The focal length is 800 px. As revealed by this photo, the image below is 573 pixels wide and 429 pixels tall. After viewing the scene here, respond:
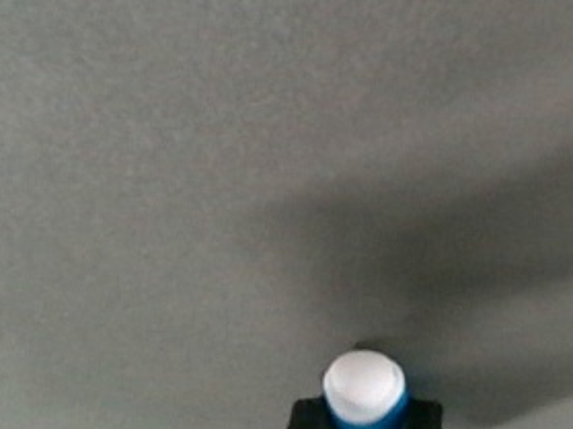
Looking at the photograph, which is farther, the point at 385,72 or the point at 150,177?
the point at 150,177

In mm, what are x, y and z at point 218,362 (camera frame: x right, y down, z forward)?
(-13, 28, 159)

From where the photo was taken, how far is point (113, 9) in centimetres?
10.9

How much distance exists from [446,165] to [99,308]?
0.072m

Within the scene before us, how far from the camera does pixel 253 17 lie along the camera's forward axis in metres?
0.106

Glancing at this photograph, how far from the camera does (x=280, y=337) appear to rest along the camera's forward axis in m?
0.151

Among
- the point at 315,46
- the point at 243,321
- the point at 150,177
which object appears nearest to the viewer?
the point at 315,46

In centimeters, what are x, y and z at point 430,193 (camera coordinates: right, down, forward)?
(2.2, -0.3, 12.2)

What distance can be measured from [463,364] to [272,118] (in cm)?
6.4

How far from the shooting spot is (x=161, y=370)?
0.535ft

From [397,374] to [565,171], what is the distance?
0.173 feet

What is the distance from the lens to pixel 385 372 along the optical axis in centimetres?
14.7

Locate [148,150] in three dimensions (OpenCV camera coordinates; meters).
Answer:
(-0.020, -0.010, 0.125)

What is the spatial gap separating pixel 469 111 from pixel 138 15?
4.7cm

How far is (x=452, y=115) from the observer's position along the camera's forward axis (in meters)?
0.112

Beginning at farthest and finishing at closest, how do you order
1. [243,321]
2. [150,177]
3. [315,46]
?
1. [243,321]
2. [150,177]
3. [315,46]

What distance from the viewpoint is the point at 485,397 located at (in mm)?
155

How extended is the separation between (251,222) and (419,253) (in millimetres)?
28

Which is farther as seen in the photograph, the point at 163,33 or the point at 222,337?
the point at 222,337

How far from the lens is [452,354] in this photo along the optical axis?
0.147 meters

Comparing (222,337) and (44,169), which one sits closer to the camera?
(44,169)

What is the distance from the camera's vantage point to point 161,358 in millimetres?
160
